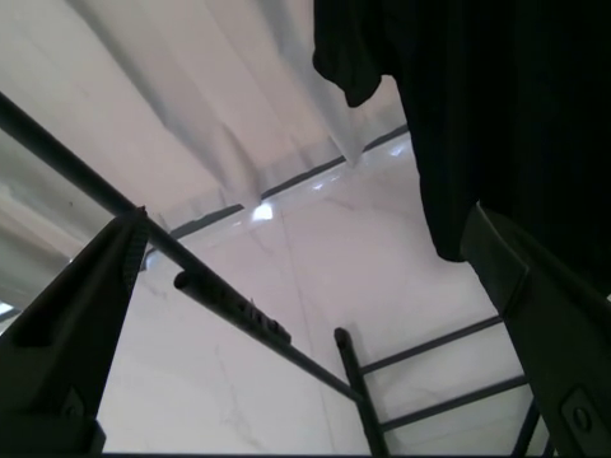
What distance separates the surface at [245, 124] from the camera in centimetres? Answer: ~132 centimetres.
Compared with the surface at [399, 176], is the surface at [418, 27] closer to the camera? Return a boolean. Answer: True
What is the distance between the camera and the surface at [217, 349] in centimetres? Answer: ~129 centimetres.
